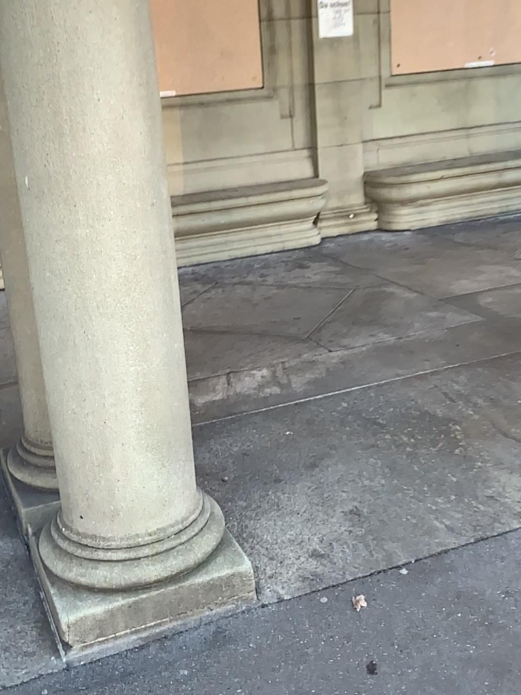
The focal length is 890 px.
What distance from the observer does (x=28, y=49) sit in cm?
213

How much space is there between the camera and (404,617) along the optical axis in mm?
2548

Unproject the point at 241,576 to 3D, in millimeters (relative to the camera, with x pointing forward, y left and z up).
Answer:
(2648, 57, -670)

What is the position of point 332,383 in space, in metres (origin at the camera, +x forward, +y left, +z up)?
(4.18, -0.34, -0.17)

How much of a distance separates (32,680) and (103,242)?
1173 millimetres

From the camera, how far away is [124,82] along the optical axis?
221 centimetres

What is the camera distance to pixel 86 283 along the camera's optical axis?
2324 mm

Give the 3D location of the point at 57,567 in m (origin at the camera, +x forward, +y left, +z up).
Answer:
(2.57, 0.58, -0.63)

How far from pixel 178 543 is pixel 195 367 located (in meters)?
1.92

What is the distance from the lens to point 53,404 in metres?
2.52

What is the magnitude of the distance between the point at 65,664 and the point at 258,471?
46.0 inches

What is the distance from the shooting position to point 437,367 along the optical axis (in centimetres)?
429

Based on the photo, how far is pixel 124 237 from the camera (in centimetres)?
231

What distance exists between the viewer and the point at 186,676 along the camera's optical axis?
7.75 ft

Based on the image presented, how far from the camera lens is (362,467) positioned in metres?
3.40
